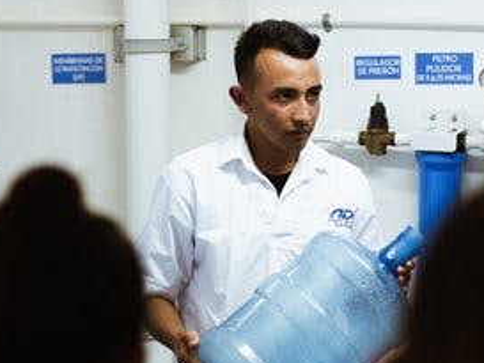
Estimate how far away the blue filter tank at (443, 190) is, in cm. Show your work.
Edges: (426, 150), (426, 240)
Real size ≈ 25.5 cm
Size in the image = 240 - 150 = 90 px
Focal length ≈ 1270 px
Depth = focal length × real size / size in the image = 1270 × 25.5 / 90 = 359.8 cm
